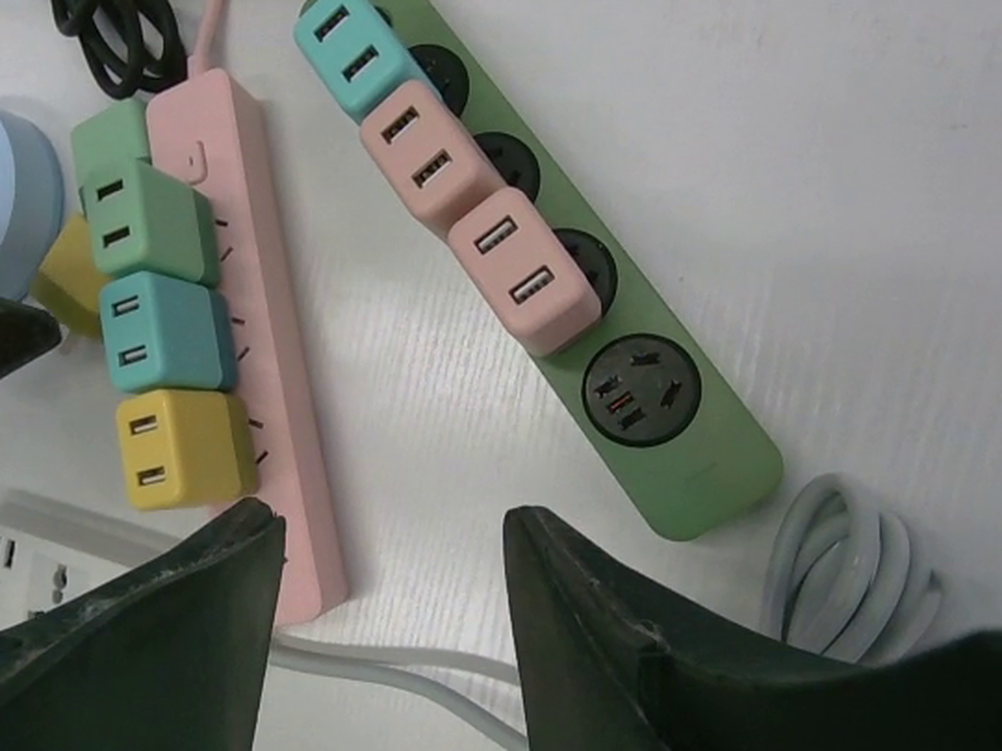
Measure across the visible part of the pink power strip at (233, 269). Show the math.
Real span ≈ 22.7 cm
Edges: (195, 77), (304, 621)
Apparent span = sqrt((304 - 195)^2 + (621 - 77)^2) = 555 px
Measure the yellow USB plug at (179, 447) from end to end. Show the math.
Real span ≈ 4.9 cm
Edges: (122, 454), (251, 440)
Apparent span = sqrt((251 - 122)^2 + (454 - 440)^2) = 130 px
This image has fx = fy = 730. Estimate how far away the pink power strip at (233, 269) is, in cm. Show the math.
Distance = focal length * real span / apparent span = 730 * 22.7 / 555 = 29.9 cm
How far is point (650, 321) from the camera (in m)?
0.234
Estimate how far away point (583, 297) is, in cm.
19.9
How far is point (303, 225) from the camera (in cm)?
31.2
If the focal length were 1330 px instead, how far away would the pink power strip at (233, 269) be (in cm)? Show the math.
Distance = focal length * real span / apparent span = 1330 * 22.7 / 555 = 54.4 cm
